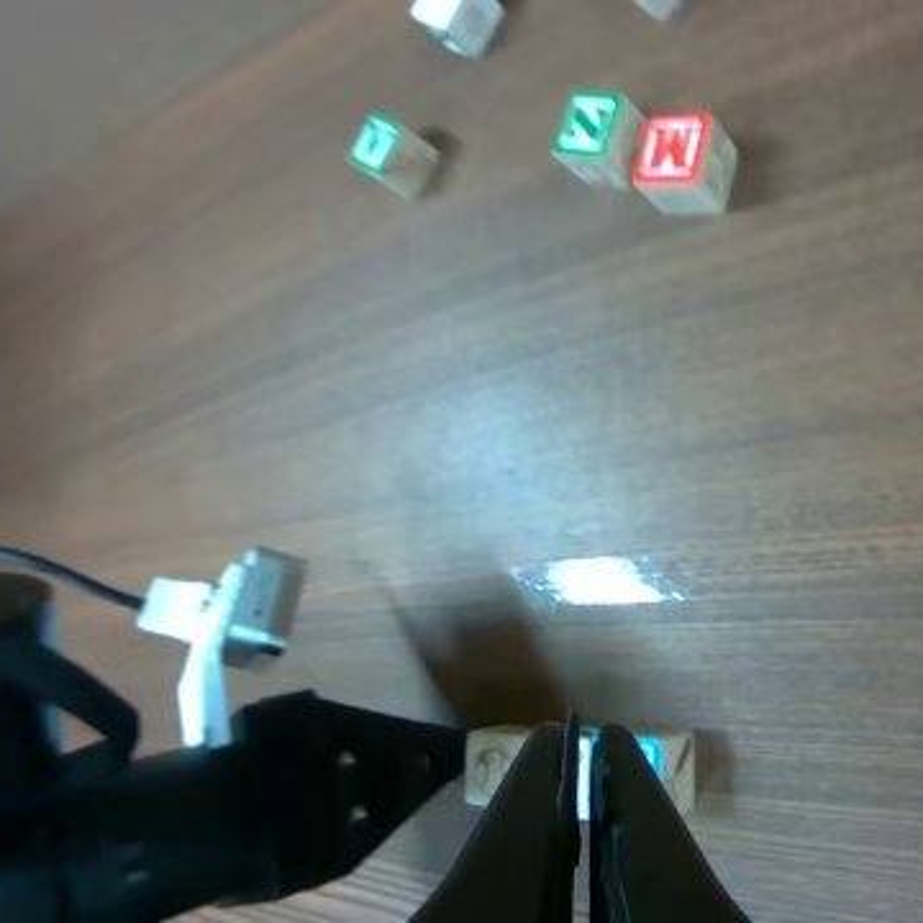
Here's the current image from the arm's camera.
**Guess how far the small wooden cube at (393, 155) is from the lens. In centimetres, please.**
Around 43.6 centimetres

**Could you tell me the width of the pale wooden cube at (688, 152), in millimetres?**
Around 42 millimetres

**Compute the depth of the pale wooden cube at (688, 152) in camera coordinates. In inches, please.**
Around 13.2 inches

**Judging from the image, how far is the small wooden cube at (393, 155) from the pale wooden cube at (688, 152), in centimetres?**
Around 17.8 centimetres

